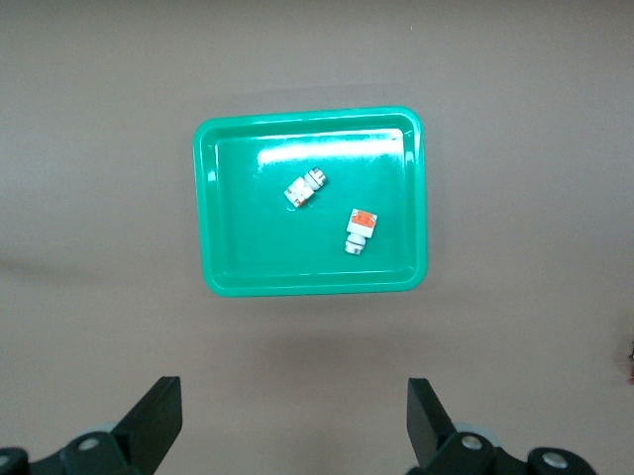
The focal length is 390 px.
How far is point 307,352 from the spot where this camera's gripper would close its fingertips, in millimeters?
458

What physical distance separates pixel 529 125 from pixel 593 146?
0.097 m

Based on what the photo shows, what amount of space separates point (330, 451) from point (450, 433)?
584 mm

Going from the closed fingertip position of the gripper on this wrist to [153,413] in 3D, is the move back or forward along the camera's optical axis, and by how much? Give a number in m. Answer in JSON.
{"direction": "back", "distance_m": 0.039}

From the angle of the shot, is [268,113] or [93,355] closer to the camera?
[268,113]

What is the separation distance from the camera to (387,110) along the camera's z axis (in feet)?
1.759

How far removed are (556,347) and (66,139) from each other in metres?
0.826

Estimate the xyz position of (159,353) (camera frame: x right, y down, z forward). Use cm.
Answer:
(-26.2, 18.4, 62.6)

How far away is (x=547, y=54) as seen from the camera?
0.540 m

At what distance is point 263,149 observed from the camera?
578 millimetres

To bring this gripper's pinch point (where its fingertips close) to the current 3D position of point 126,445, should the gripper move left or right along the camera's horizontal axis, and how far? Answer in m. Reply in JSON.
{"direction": "left", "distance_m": 0.047}

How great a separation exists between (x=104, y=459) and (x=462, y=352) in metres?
0.577

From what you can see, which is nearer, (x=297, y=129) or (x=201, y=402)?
(x=297, y=129)

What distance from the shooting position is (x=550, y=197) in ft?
1.836

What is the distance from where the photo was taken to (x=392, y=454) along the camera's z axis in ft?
2.020

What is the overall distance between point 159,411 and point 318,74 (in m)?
0.534

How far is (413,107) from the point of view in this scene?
56.0 centimetres

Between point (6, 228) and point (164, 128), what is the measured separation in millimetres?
316

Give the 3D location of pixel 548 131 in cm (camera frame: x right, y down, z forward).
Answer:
(33.0, -16.0, 55.0)

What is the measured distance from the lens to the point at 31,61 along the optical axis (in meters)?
0.592

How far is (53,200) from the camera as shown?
0.612 metres

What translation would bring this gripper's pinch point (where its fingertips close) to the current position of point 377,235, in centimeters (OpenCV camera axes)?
(9.7, -7.3, 41.6)

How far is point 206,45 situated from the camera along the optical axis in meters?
0.571

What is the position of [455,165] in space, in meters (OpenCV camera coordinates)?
(0.199, -0.112, 0.565)
